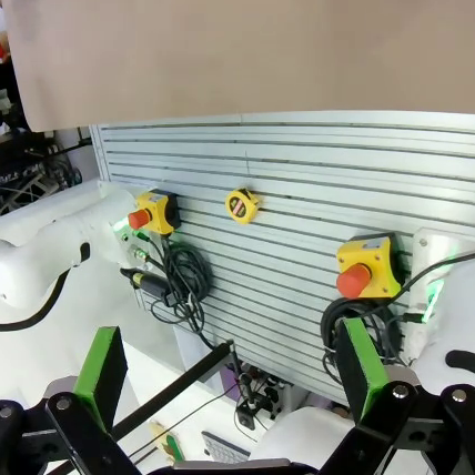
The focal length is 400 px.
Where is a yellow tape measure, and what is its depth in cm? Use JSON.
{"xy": [242, 203], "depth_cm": 71.2}
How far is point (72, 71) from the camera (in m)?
0.70
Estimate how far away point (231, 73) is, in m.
0.46
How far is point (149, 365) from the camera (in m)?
1.18
